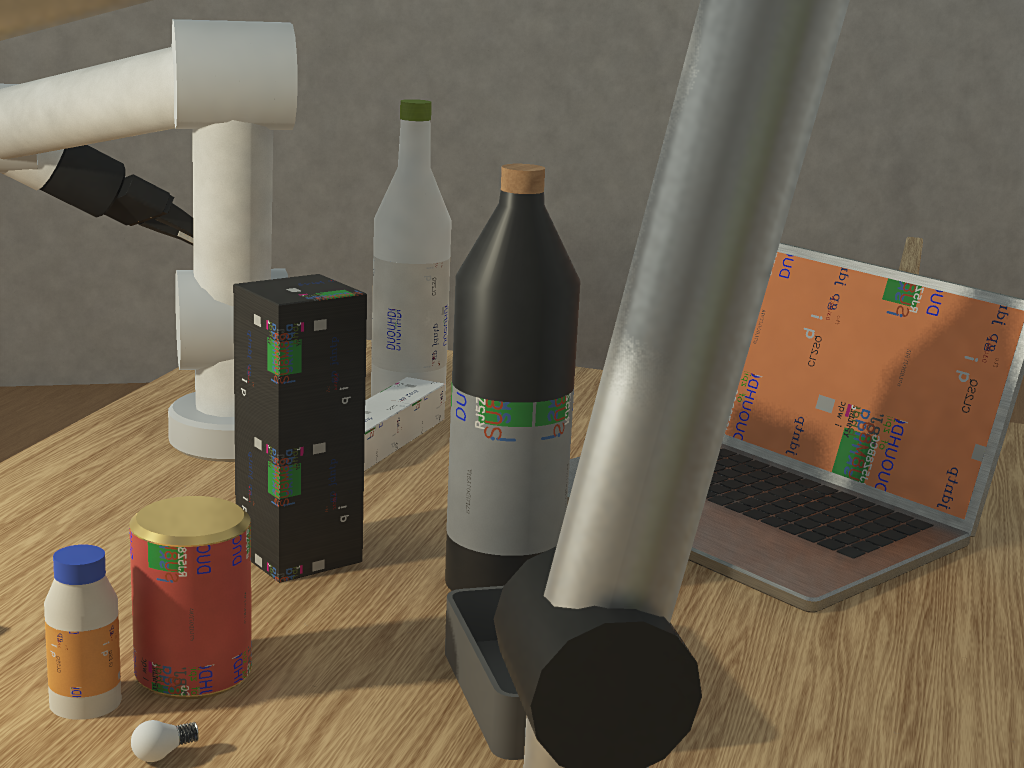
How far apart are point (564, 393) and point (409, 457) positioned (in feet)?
1.134

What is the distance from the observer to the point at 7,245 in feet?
12.340

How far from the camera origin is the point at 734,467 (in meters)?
1.347

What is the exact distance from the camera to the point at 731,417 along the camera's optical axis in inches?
55.37

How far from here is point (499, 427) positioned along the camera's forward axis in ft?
3.428

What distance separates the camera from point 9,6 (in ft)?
1.905

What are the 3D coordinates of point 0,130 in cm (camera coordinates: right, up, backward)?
(-49.2, 24.4, -144.6)

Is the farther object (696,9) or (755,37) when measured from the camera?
(696,9)

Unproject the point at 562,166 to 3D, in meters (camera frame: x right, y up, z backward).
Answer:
(0.136, 0.584, -4.040)

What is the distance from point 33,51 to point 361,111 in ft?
2.661

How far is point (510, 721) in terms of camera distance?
881mm

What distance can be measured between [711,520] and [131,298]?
2.902 m

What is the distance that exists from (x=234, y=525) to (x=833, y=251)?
3.583 m

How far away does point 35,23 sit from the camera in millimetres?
594

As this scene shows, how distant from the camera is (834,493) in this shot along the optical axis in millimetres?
1299

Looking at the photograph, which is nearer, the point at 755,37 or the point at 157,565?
the point at 755,37

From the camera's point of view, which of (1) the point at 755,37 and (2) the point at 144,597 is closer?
(1) the point at 755,37
